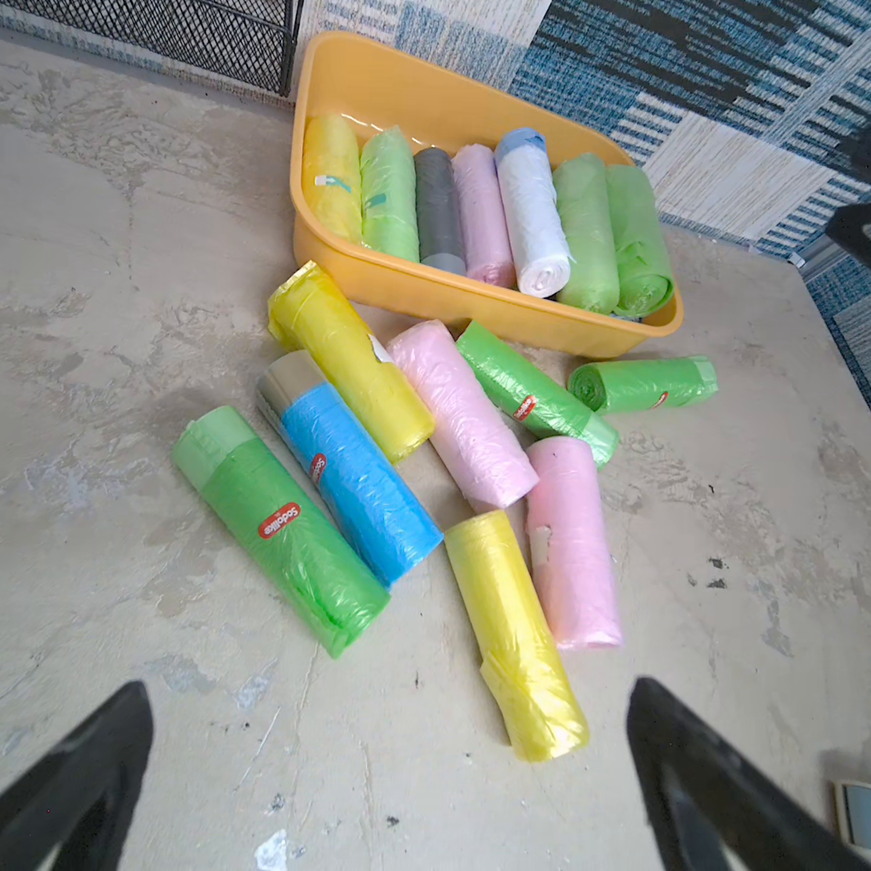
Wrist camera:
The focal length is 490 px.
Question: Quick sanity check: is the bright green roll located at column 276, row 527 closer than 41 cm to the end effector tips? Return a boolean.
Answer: True

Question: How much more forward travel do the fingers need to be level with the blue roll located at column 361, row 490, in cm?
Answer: Around 17.8 cm forward.

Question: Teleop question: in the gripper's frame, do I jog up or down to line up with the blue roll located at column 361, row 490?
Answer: You'd move down.

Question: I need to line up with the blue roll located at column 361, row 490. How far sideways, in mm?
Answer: Best guess: 19 mm left.

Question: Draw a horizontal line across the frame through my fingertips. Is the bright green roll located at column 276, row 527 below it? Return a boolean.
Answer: False.

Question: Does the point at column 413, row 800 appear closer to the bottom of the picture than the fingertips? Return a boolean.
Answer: True.

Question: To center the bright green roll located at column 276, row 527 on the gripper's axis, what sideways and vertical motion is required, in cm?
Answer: You'd move 6.3 cm left and 7.9 cm down.

